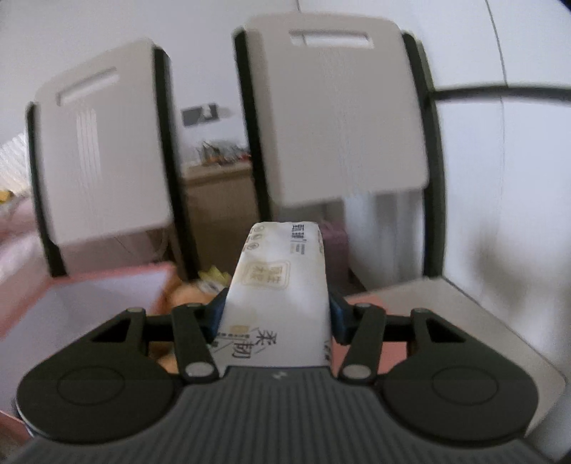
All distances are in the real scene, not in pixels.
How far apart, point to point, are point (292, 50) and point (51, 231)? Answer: approx. 547 mm
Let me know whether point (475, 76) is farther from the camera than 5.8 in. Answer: yep
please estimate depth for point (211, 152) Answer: approx. 1158 mm
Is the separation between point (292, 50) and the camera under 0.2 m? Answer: nope
